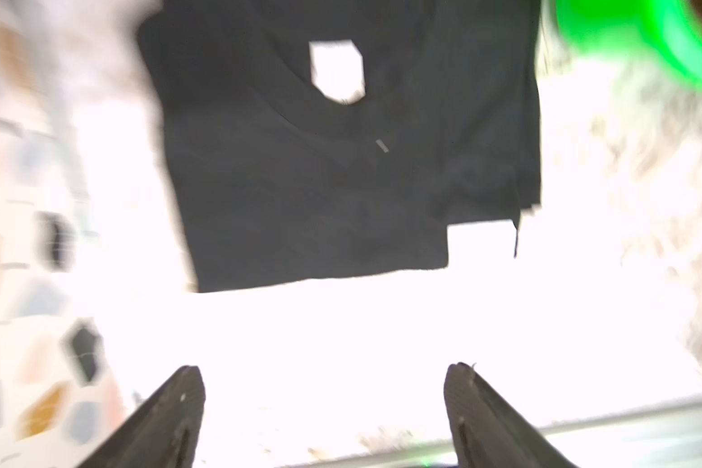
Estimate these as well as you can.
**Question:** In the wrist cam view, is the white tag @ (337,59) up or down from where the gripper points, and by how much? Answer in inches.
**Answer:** 3.0 inches up.

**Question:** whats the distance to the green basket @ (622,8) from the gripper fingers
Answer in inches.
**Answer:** 8.9 inches.

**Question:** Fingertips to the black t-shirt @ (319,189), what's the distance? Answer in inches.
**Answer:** 6.2 inches.

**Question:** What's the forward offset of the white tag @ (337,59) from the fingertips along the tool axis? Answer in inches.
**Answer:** 7.0 inches.

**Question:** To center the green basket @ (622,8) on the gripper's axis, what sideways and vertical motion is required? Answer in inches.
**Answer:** 6.2 inches right; 4.0 inches up.

